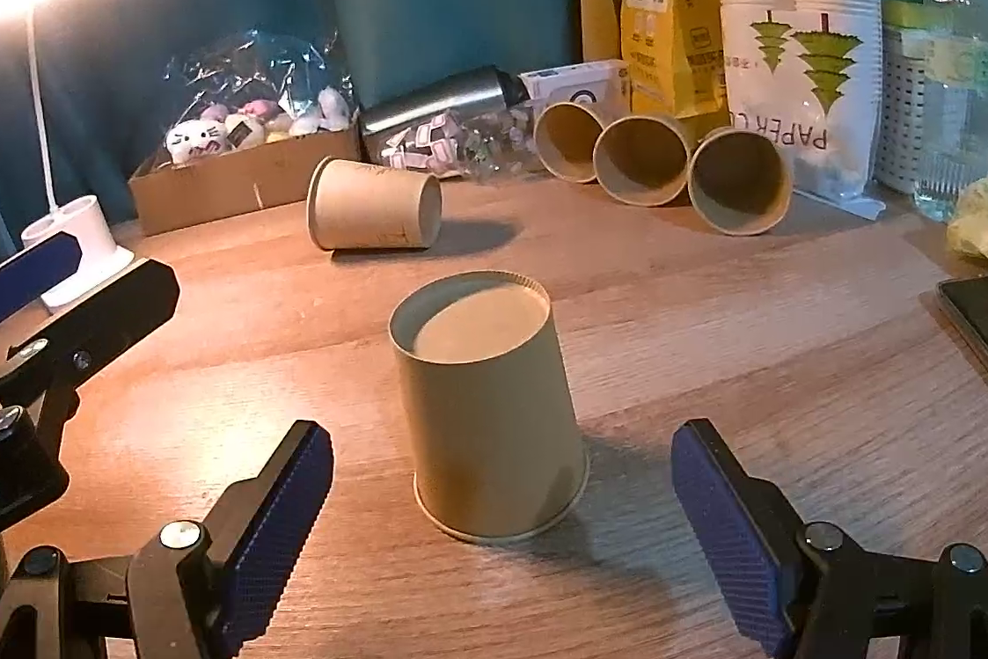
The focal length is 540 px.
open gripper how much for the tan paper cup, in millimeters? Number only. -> 52
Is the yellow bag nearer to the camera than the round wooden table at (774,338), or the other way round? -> round wooden table
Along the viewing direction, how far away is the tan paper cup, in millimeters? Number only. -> 154
